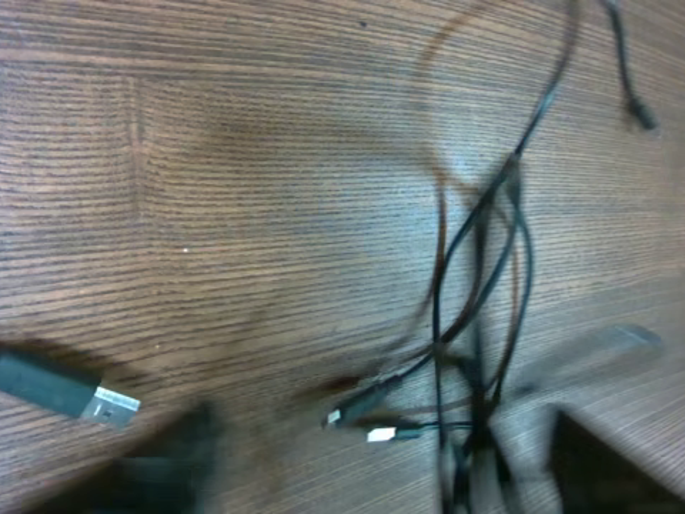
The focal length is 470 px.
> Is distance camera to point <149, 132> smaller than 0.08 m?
no
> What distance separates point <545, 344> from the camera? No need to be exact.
approximately 0.26 m
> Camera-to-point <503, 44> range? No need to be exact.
approximately 0.20 m
